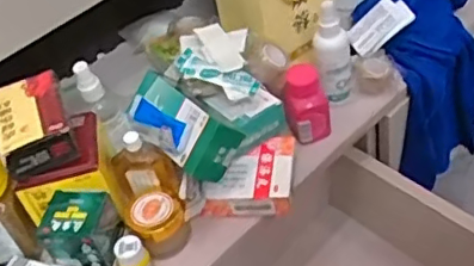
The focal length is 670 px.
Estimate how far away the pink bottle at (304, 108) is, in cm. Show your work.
Edge pixels: (296, 63), (316, 142)
Actual span ≈ 8.7 cm
Span in the image = √((316 − 296)² + (142 − 63)²) = 81 px
Distance from the camera = focal length × actual span / span in the image = 670 × 8.7 / 81 = 72.0 cm
